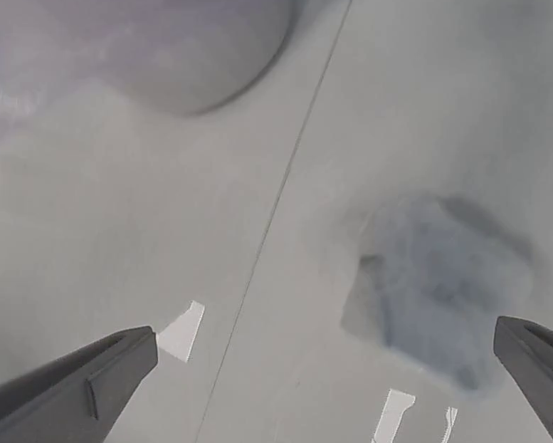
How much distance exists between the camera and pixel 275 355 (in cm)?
22.6

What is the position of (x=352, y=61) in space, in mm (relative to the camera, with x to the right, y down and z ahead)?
(53, -113, 243)

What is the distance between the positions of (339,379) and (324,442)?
0.04 meters

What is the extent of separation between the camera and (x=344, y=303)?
0.21 metres

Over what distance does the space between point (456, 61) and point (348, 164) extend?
101mm

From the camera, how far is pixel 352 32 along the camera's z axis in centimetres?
24.7

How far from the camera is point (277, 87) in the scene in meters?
0.27

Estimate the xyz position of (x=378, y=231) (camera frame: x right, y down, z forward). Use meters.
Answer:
(0.059, 0.007, 0.213)

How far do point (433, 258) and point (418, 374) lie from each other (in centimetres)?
6.4

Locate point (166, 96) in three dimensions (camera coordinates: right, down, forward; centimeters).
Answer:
(-8.2, -8.8, 25.6)

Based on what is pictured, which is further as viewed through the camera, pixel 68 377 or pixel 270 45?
pixel 270 45

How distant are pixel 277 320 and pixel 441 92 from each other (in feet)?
0.58

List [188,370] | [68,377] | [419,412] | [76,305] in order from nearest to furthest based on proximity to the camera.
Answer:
[68,377], [419,412], [188,370], [76,305]

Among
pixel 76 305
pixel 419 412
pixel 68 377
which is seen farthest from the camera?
pixel 76 305

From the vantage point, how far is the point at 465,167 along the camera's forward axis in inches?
7.73

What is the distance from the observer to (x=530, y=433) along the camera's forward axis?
156mm

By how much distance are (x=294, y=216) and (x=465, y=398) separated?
0.15m

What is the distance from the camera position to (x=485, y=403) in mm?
169

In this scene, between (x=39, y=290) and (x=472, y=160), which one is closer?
(x=472, y=160)

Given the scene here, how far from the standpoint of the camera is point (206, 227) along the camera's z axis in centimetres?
26.8

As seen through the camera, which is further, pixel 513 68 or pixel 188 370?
pixel 188 370

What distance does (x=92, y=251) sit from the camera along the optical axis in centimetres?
31.6

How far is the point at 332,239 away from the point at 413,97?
0.346ft
